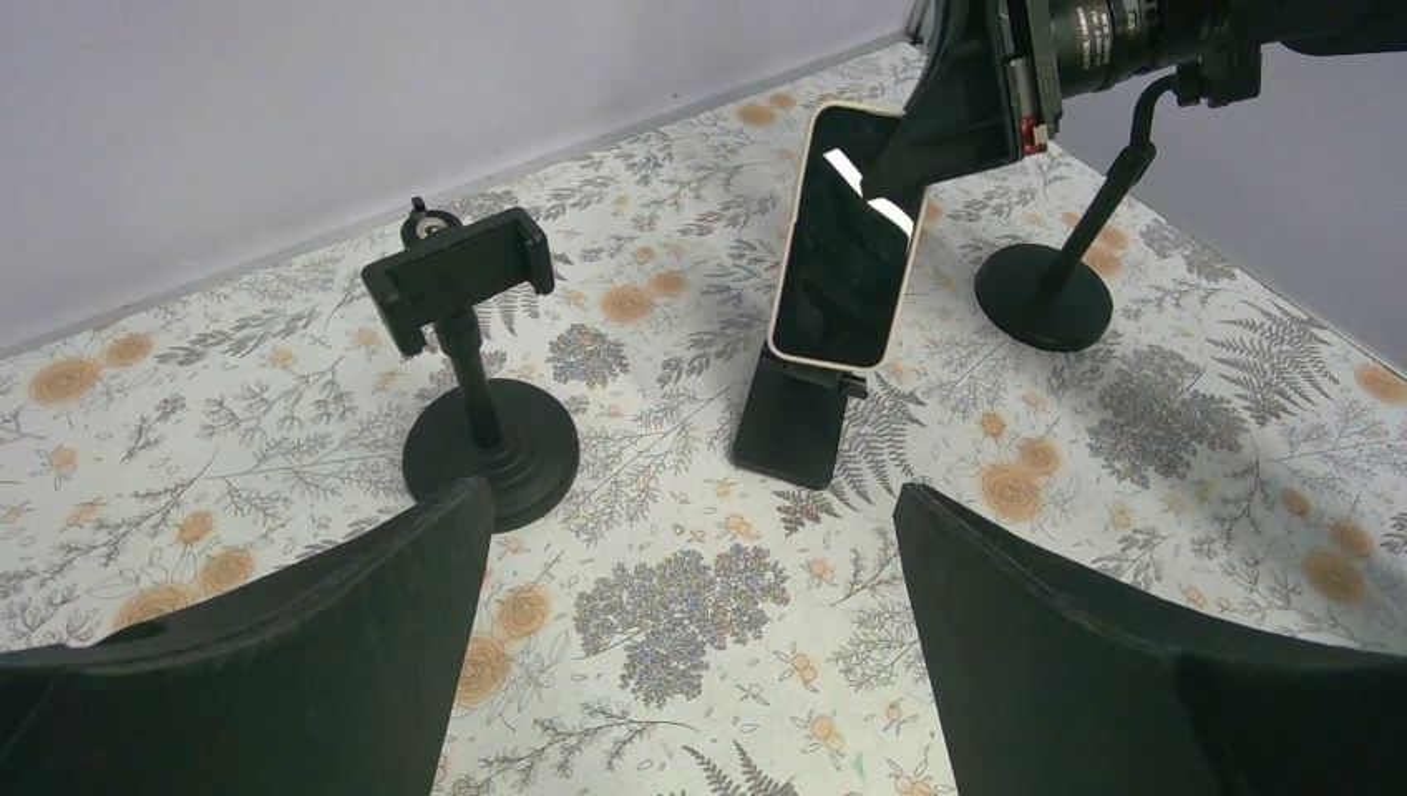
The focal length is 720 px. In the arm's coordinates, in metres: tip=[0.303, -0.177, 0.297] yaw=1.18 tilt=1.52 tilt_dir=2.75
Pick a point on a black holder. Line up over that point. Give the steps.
Black holder: at (495, 431)
Where the gripper would land: (658, 763)
Offset right in the picture: about -0.109 m
Offset up in the picture: about 0.179 m
Picture right, in the arm's axes = (cos(yaw), sin(yaw)) = (cos(1.18), sin(1.18)) = (0.381, 0.925)
Picture up, in the arm's axes = (-sin(yaw), cos(yaw)) = (-0.925, 0.381)
Move = offset right * picture right + offset up * picture up = -0.109 * (0.381, 0.925) + 0.179 * (-0.925, 0.381) = (-0.207, -0.033) m
New position = tip + move = (0.303, -0.177) + (-0.207, -0.033) = (0.096, -0.210) m
Distance to move = sqrt((-0.207)^2 + (-0.033)^2) = 0.210 m
Lined up already (within 0.02 m)? 0.210 >= 0.02, so no
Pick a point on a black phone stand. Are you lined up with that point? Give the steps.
Black phone stand: at (798, 456)
Where the gripper would land: (658, 763)
Offset right in the picture: about 0.087 m
Offset up in the picture: about 0.190 m
Picture right, in the arm's axes = (cos(yaw), sin(yaw)) = (cos(1.18), sin(1.18)) = (0.381, 0.925)
Picture up, in the arm's axes = (-sin(yaw), cos(yaw)) = (-0.925, 0.381)
Move = offset right * picture right + offset up * picture up = 0.087 * (0.381, 0.925) + 0.190 * (-0.925, 0.381) = (-0.143, 0.153) m
New position = tip + move = (0.303, -0.177) + (-0.143, 0.153) = (0.160, -0.024) m
Distance to move = sqrt((-0.143)^2 + 0.153^2) = 0.209 m
Lined up (within 0.02 m)? 0.209 >= 0.02, so no
